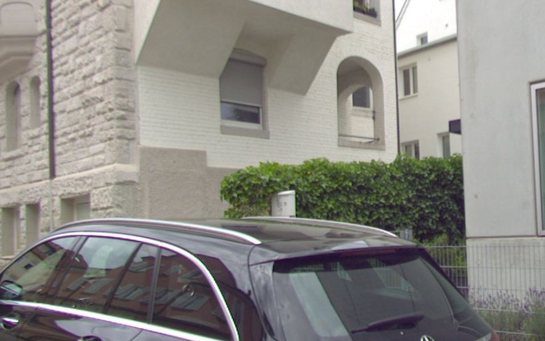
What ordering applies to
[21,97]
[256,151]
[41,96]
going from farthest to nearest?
[21,97] → [41,96] → [256,151]

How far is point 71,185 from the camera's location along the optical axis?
1294 cm

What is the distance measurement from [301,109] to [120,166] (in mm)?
4514

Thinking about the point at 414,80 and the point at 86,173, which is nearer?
the point at 86,173

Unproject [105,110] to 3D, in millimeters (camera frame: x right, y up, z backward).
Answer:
(-2916, 1026, -12064)

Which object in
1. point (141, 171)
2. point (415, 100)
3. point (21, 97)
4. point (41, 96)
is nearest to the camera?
point (141, 171)

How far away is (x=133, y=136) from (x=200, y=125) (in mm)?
1404

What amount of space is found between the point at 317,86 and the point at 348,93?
312 cm

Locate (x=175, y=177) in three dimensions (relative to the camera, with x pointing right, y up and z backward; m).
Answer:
(-1.75, -0.14, -12.25)

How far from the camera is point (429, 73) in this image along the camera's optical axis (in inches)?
968

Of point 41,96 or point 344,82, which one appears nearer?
point 41,96

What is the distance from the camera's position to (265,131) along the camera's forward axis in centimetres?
1387

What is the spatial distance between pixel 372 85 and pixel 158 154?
6.92 meters

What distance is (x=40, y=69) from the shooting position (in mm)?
14552

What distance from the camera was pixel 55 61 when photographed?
45.6 ft

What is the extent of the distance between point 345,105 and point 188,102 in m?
6.45

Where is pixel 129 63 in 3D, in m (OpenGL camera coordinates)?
(-2.50, 1.84, -12.04)

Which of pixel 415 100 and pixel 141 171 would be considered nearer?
pixel 141 171

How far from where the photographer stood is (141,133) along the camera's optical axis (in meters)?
12.1

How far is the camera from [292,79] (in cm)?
1408

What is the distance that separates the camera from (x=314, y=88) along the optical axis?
14828 mm

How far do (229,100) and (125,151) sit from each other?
261 cm

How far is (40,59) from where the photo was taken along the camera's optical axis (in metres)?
14.6
